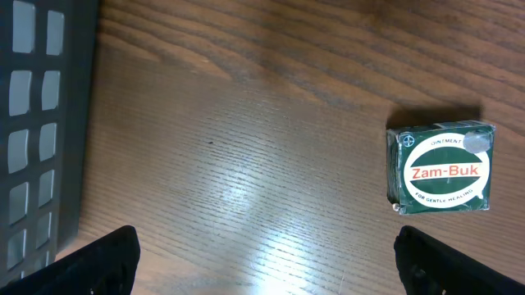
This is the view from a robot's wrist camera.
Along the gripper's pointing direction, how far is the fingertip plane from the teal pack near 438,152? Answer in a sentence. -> In the pointing direction, the distance still to close between the jaws and the teal pack near 438,152 is 93 mm.
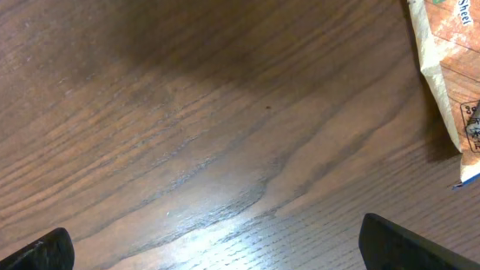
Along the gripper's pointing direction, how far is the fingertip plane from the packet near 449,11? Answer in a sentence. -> In the pointing direction, the distance still to close between the jaws and the packet near 449,11 is 89 mm.
